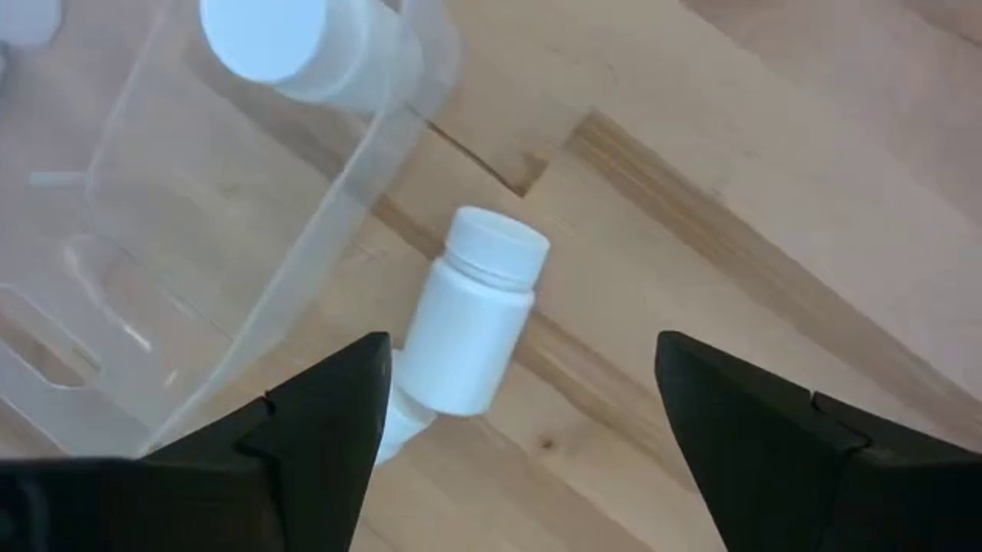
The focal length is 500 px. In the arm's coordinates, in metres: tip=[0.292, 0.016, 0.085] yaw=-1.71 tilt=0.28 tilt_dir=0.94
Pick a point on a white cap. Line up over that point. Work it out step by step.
White cap: at (496, 247)
Spot straight below the gripper: (575, 266)
Gap right in the picture ≈ -0.024 m
Gap up in the picture ≈ 0.014 m
Picture right, in the arm's axes = (cos(yaw), sin(yaw)) = (cos(-1.71), sin(-1.71)) = (-0.139, -0.990)
Picture up, in the arm's axes = (-sin(yaw), cos(yaw)) = (0.990, -0.139)
Move = gap right * picture right + gap up * picture up = -0.024 * (-0.139, -0.990) + 0.014 * (0.990, -0.139) = (0.017, 0.022) m
Goal = tip + move = (0.292, 0.016) + (0.017, 0.022) = (0.309, 0.038) m
Distance to move = sqrt(0.017^2 + 0.022^2) = 0.028 m
Lined up already (within 0.02 m)? 0.028 >= 0.02, so no
